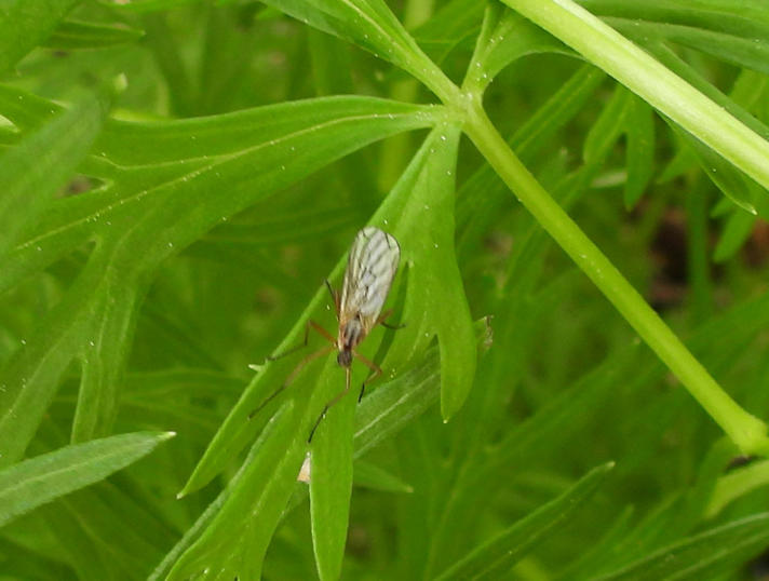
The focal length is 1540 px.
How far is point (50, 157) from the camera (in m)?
0.07
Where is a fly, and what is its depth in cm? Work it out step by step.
Pixel: (352, 310)
Edge pixels: (309, 440), (389, 234)
Span in pixels = √((389 - 309)² + (440 - 234)²) = 221 px
Physical span ≈ 1.2 cm
Distance = focal length × physical span / span in pixels = 1540 × 1.2 / 221 = 8.4 cm
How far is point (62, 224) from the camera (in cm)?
8.1
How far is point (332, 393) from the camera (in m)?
0.08
